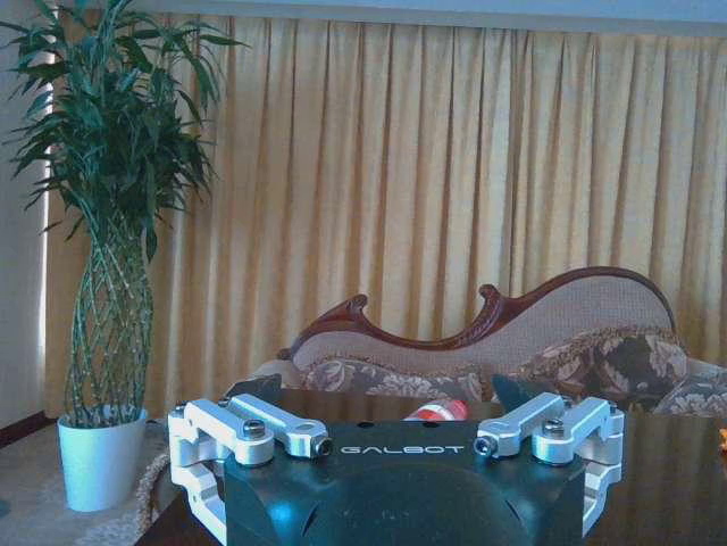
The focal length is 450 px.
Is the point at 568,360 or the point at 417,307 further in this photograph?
the point at 417,307

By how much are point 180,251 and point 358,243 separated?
996mm

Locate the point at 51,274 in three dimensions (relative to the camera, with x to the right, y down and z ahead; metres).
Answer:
(-1.760, -0.018, 2.495)

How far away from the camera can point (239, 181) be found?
249.5 cm

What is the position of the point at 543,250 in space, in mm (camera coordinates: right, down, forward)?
(1005, -153, 2524)

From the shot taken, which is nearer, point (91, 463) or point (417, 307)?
point (91, 463)

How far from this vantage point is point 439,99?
96.82 inches

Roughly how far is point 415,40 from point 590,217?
137.6cm

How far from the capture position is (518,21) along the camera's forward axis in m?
2.349

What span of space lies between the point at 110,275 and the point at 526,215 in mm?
2061

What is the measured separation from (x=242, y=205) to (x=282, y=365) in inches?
42.25

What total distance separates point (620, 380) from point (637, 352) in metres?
0.125

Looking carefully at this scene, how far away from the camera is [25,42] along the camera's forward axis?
1.828 m

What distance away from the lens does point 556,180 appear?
250.1cm

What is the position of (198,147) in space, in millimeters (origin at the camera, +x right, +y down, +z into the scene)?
(-724, -566, 1936)

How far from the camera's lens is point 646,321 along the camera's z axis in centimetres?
185.4

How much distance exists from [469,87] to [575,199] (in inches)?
33.52

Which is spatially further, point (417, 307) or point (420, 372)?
point (417, 307)

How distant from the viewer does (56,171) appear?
1848mm

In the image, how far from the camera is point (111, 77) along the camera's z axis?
69.17 inches

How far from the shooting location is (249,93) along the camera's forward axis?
2478 millimetres
